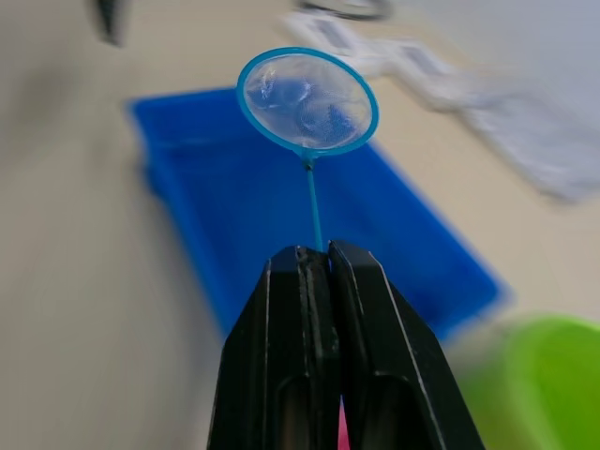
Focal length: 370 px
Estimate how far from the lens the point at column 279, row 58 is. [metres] Looks like 0.198 m.
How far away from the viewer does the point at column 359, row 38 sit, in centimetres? About 64.0 cm.
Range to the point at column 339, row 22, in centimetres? Somewhere near 67.5 cm.
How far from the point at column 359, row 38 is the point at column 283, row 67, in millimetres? roughly 511 mm
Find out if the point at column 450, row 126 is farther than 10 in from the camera yes
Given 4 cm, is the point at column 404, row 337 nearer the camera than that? no
